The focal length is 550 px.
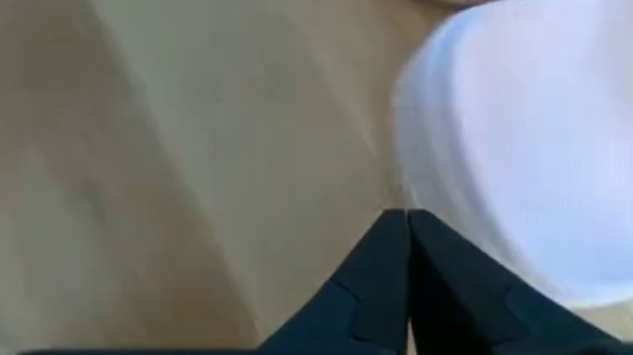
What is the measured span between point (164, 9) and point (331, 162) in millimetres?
55

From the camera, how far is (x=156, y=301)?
11.6 centimetres

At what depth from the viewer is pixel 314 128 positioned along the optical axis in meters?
0.13

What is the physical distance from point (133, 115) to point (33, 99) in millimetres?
20

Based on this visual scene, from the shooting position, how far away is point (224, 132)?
0.404ft

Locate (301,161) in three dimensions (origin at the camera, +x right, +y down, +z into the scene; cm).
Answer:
(-0.3, -0.4, 12.5)

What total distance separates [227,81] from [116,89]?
2.4 centimetres

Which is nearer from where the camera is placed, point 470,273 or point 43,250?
point 470,273

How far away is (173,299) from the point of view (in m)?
0.12

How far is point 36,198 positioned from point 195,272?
0.114ft

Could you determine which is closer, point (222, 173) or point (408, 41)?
point (222, 173)

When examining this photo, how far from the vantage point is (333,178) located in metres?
0.13

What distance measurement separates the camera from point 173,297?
117 millimetres

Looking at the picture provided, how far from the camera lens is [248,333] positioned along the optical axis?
0.12 metres

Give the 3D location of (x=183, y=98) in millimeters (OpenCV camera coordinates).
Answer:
(-30, -18, 125)

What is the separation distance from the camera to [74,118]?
4.77 inches

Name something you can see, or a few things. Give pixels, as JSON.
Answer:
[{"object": "pink sole", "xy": [606, 154]}]

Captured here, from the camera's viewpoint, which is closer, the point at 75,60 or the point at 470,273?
the point at 470,273
